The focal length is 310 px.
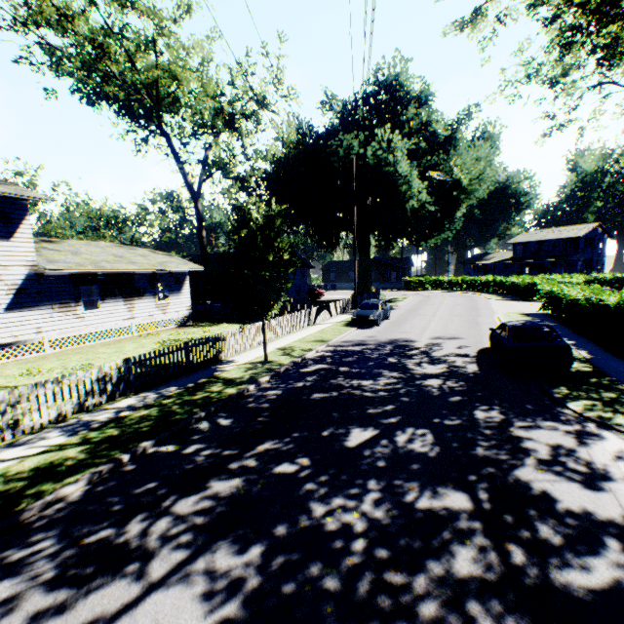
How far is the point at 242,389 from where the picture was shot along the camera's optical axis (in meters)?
10.5

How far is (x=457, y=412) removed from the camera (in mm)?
8383

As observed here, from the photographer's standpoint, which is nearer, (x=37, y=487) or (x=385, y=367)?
(x=37, y=487)

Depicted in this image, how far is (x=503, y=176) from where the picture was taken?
71.5m

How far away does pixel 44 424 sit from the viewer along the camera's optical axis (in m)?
8.38

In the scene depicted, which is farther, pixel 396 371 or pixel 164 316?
pixel 164 316

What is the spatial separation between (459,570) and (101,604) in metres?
4.47

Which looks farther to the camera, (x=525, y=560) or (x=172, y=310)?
(x=172, y=310)

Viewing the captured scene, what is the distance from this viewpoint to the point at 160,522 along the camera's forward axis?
5.04 meters

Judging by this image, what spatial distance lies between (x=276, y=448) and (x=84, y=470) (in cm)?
388

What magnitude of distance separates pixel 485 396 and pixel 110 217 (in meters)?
72.7

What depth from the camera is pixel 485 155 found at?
104 ft

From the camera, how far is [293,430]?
7.81 metres

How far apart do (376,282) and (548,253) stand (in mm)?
32362

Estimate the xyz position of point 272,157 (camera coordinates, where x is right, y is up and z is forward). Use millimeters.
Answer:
(-4003, 15664, 31625)

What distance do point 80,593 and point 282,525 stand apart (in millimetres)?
2641

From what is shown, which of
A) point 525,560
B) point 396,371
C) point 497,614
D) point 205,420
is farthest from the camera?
point 396,371

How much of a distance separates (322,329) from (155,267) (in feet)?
40.1

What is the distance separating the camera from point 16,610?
3760 mm

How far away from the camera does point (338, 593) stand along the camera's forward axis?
12.5 ft

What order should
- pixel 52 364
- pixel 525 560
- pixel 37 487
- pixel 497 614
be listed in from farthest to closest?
1. pixel 52 364
2. pixel 37 487
3. pixel 525 560
4. pixel 497 614

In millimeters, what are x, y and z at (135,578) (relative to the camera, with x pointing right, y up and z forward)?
(-2324, -3502, 4098)

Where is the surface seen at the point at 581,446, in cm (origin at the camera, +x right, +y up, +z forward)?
(576, -286, 666)
